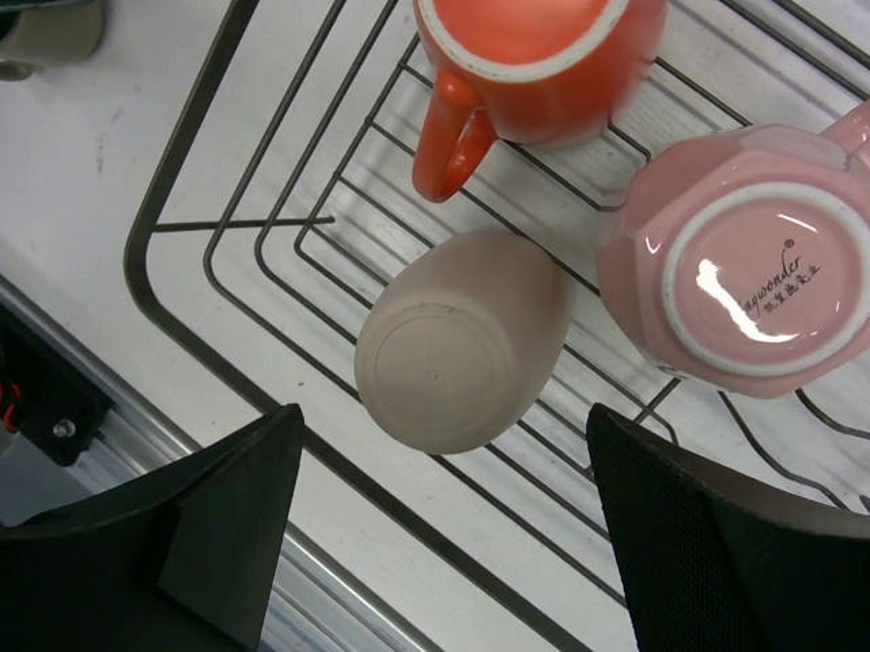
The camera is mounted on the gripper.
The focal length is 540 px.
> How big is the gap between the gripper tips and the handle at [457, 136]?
8.4 cm
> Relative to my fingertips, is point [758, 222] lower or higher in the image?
higher
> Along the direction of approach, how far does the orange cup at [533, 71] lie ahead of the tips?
5.8 cm
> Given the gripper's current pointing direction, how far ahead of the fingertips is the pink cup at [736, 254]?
1.6 cm
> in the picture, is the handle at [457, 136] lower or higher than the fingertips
higher
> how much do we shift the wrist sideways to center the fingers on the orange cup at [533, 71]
2.4 cm right
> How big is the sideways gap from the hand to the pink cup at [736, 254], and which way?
7.2 cm right
